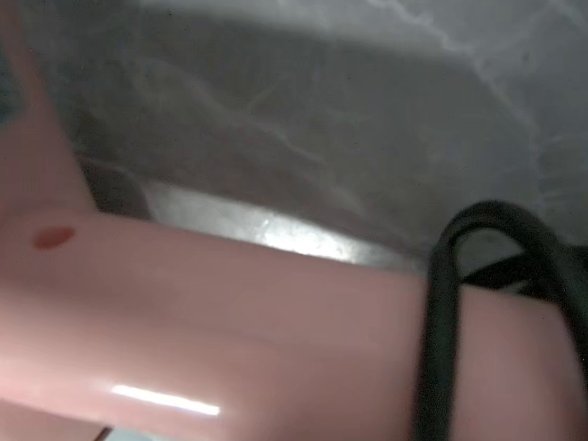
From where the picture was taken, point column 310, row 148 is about 3.5 inches away.
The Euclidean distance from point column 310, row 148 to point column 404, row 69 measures 1.1 inches.
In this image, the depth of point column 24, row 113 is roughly 3.1 inches.
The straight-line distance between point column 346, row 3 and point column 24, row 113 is 2.7 inches.
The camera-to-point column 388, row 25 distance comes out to 2.8 inches.
